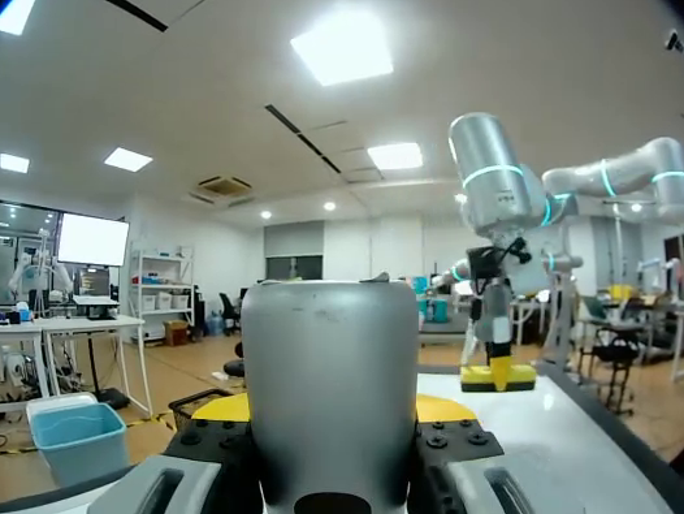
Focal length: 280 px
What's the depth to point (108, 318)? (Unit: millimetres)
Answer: 1393 mm
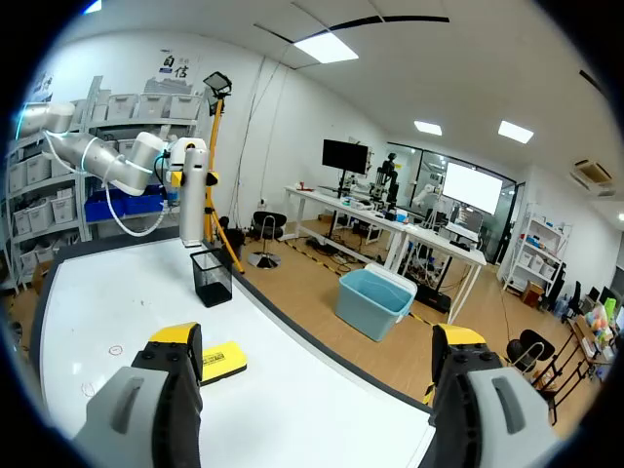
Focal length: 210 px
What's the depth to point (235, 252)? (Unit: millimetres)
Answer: 1962 mm
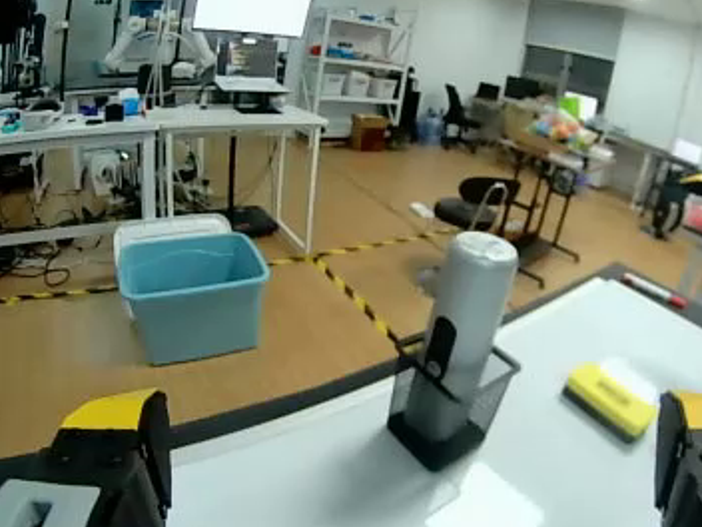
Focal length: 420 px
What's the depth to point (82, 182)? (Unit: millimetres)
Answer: 2800 mm
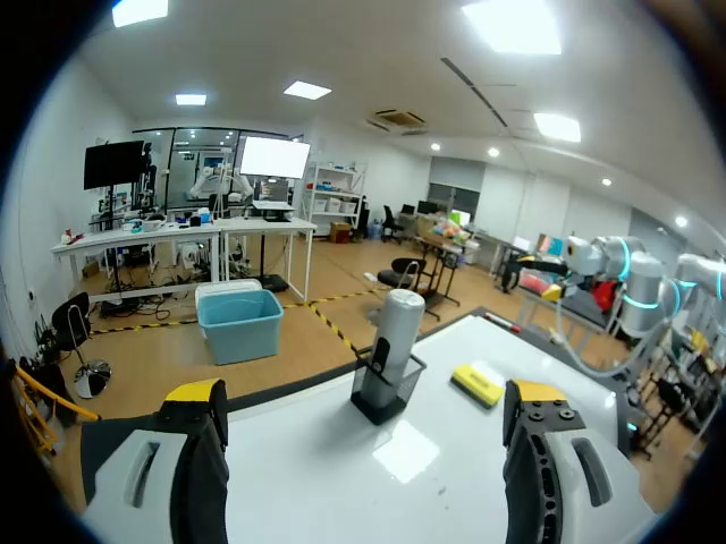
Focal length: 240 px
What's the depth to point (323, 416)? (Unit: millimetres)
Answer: 312 mm
